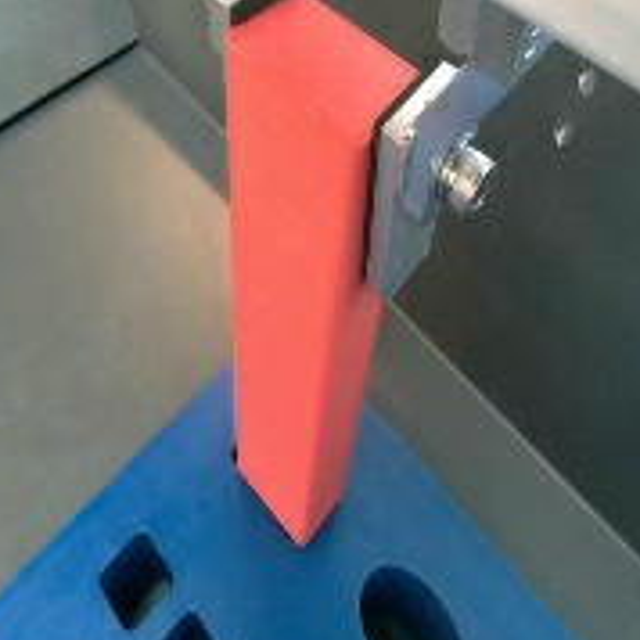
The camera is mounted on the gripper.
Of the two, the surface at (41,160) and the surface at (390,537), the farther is the surface at (41,160).
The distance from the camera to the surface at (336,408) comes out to 0.170 m.
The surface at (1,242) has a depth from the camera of 0.350 m.
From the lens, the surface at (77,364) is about 0.314 m away.
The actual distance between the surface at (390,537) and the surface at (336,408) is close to 0.082 m.
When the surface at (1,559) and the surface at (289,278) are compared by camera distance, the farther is the surface at (1,559).
